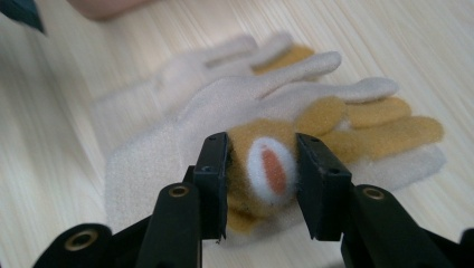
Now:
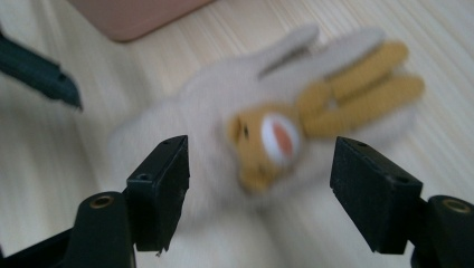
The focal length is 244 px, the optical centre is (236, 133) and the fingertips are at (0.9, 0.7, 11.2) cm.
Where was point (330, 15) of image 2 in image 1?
[274, 12]
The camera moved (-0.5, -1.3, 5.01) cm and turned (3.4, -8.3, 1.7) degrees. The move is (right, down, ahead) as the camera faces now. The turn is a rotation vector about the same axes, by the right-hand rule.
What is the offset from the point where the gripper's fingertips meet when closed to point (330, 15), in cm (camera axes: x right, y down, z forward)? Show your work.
Match in image 1: (274, 12)
Lens distortion: small
Corrected for the turn = (274, 12) rotated by (-3.4, 8.3, -1.7) degrees = (306, 24)
Disparity in x = 306 - 330 = -24 px
Pixels from centre = 306 - 236 = 70 px
Depth = (focal length · move right - pixels from centre · move ahead) / disparity = (244 · (-0.5) - 70 · 5.01) / (-24) = (-122 - 350.7) / (-24) = -472.7 / (-24) = 19.7 cm
Right of the camera ≈ 7.6 cm
Down from the camera ≈ -9.7 cm
Offset = (right, down, depth) - fingertips = (7.6, -9.7, 19.7) - (0.9, 0.7, 11.2) = (6.7, -10.4, 8.5) cm
Between the fingers? no
